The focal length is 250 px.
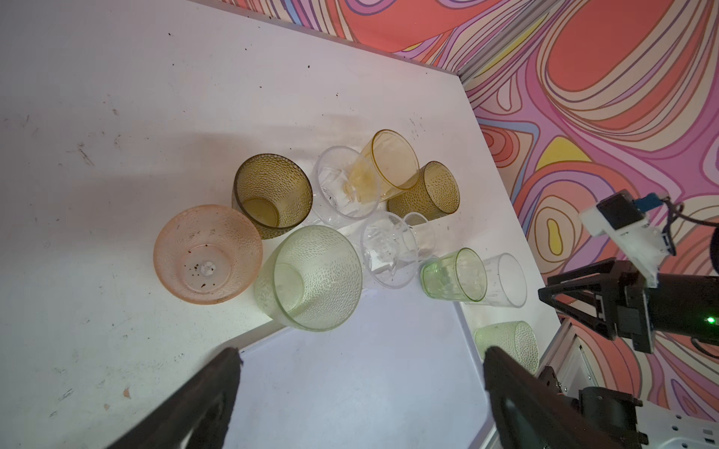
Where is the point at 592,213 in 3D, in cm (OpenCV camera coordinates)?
(26.0, -0.7, 28.2)

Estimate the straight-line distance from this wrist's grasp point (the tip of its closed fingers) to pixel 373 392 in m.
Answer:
0.27

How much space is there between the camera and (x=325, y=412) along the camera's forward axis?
27.9 cm

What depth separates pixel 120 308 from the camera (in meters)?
0.21

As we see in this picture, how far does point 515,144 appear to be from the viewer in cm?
71.7

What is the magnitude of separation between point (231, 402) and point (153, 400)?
191mm

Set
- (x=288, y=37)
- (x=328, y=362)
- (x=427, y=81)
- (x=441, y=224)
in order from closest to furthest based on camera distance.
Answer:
1. (x=328, y=362)
2. (x=288, y=37)
3. (x=441, y=224)
4. (x=427, y=81)

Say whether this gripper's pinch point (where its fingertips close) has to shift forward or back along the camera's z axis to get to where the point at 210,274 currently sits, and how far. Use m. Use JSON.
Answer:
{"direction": "forward", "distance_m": 0.159}

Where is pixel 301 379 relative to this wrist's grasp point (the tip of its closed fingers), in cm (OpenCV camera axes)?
(-6.5, 11.1, 18.1)

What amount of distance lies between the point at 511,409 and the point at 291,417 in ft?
0.83

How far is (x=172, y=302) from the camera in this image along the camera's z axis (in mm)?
234

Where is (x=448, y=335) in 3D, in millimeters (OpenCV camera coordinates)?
(145, 178, 416)

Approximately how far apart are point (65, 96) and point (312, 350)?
1.102 ft

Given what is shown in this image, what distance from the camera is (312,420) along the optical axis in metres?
0.27

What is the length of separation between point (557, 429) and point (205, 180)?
324 millimetres

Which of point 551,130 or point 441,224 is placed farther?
point 551,130

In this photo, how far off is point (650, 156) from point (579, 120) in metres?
0.15

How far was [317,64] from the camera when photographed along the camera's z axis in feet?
1.42

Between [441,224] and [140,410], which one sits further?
[441,224]

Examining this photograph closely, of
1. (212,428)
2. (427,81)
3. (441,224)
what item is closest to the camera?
(212,428)

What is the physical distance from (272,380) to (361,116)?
0.40 meters

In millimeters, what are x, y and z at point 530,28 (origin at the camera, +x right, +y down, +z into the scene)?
(436, -463, 650)

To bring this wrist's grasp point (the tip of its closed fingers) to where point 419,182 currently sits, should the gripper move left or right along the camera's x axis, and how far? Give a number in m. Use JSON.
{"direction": "right", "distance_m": 0.081}

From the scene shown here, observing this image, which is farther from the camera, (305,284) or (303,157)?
(303,157)

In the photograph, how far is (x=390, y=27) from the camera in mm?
541

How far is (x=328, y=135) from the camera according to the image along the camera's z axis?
0.40 meters

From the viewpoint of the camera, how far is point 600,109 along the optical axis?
571mm
